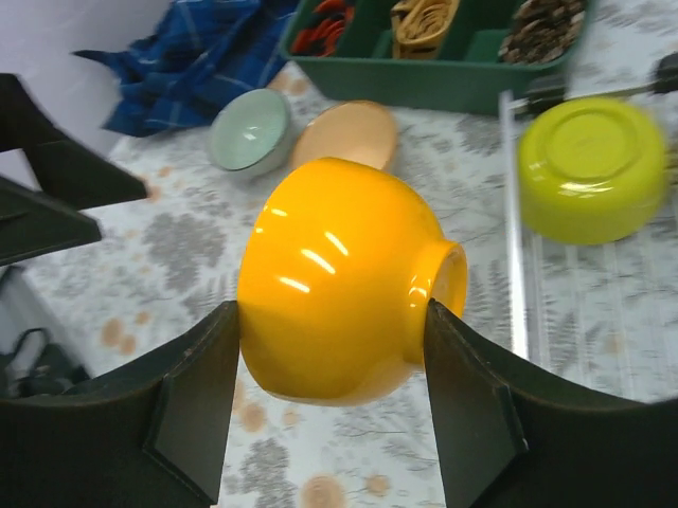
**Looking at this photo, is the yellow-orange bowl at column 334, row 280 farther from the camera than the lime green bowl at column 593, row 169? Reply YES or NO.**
NO

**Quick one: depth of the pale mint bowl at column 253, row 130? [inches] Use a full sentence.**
In this image, the depth of the pale mint bowl at column 253, row 130 is roughly 20.4 inches.

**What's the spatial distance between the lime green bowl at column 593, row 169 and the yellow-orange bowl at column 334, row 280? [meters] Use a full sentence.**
The lime green bowl at column 593, row 169 and the yellow-orange bowl at column 334, row 280 sit about 0.228 meters from each other.

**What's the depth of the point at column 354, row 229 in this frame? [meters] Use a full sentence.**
The point at column 354, row 229 has a depth from the camera of 0.140 meters.

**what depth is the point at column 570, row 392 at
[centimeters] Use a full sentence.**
In camera coordinates, the point at column 570, row 392 has a depth of 7.2 centimeters.

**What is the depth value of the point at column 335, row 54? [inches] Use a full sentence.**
The range from the camera to the point at column 335, row 54 is 17.7 inches.

